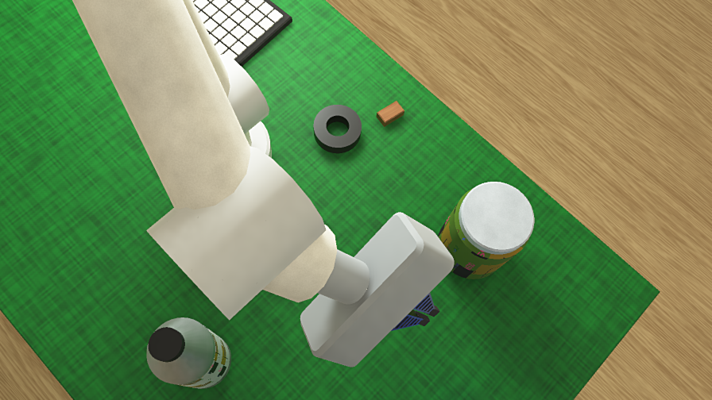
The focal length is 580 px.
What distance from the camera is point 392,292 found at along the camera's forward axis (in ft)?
1.624

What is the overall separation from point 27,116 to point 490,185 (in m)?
0.628

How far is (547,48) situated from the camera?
6.305ft

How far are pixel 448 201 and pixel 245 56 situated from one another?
1.168 feet

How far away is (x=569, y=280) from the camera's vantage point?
762 mm

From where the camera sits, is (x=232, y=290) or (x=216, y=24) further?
(x=216, y=24)

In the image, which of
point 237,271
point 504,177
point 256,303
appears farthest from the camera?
point 504,177

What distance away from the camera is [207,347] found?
574mm

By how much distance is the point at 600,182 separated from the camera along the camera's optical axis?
1765mm

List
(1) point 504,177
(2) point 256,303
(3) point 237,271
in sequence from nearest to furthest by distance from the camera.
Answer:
(3) point 237,271 < (2) point 256,303 < (1) point 504,177

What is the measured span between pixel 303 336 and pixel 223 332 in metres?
0.099

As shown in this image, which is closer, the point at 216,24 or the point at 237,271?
the point at 237,271

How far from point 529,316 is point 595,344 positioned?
0.291 ft

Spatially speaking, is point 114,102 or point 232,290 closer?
point 232,290

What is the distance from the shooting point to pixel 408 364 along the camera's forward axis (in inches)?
28.10

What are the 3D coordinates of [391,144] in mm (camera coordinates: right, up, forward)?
(50, 77, 815)

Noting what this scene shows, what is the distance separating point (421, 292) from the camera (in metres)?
0.510

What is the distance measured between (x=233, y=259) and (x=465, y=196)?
35.5 cm

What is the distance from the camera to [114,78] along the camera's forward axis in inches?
15.32

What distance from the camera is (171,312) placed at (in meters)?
0.719

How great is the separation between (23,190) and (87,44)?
0.233 m

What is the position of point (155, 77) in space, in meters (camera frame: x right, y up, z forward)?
(-0.131, 0.080, 0.379)

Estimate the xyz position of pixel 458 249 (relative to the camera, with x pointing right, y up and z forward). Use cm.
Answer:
(12.0, -5.8, 67.9)
